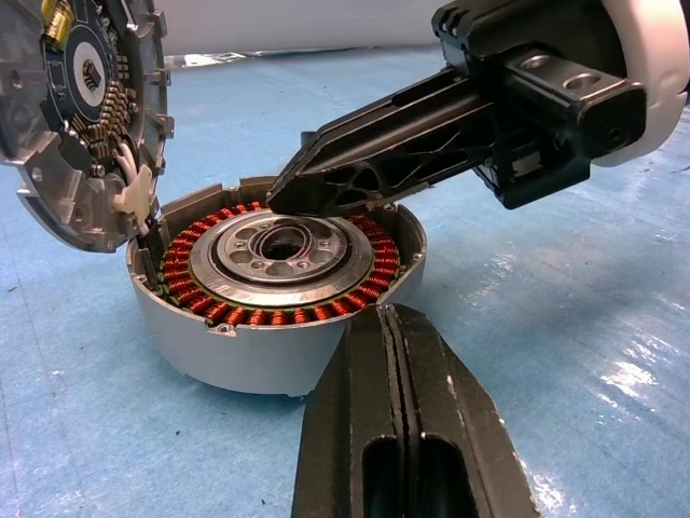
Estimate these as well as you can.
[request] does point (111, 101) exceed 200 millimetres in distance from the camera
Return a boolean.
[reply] False
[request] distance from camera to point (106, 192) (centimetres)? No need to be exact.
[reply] It's about 11 centimetres away.
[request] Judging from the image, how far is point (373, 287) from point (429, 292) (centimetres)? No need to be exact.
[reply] 6 centimetres or so.
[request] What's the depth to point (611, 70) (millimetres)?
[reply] About 110 millimetres.
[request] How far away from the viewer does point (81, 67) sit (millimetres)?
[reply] Approximately 106 millimetres.
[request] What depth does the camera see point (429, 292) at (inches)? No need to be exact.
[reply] Roughly 7 inches from the viewpoint.
